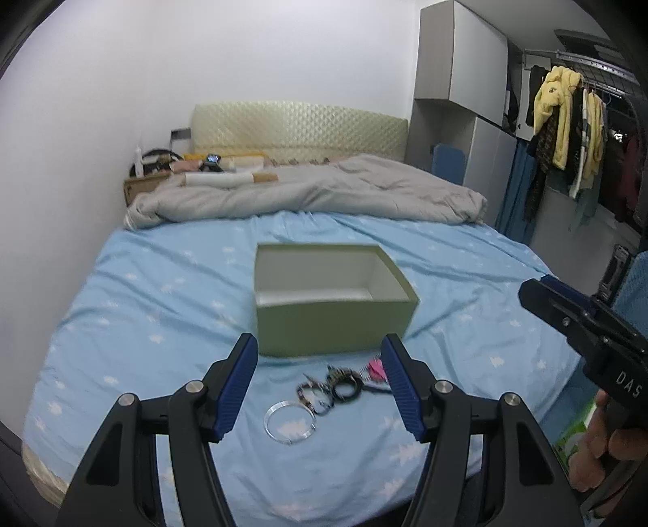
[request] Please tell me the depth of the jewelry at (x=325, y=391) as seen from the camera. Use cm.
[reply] Around 32.4 centimeters.
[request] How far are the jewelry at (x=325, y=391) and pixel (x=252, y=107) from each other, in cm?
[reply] Straight line: 189.1 centimeters.
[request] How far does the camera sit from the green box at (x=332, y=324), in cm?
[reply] Depth: 35.0 centimeters.
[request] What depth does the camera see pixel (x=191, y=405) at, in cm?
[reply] I'd estimate 6.5 centimeters.
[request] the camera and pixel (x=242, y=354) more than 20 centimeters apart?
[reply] Nope
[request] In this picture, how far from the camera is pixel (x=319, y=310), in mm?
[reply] Estimated at 332 millimeters.
